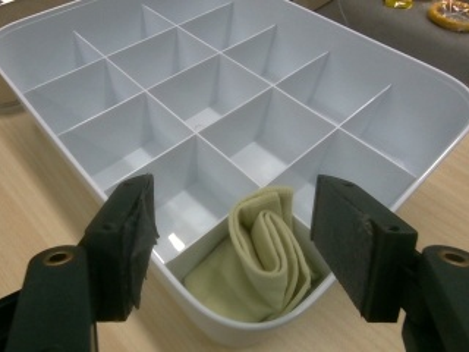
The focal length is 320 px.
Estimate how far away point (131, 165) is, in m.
0.27
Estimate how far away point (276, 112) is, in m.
0.26
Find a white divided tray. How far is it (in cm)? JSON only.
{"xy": [227, 96], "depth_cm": 29.9}
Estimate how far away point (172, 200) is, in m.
0.25
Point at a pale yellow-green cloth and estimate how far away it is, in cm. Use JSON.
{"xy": [249, 282], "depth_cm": 16.4}
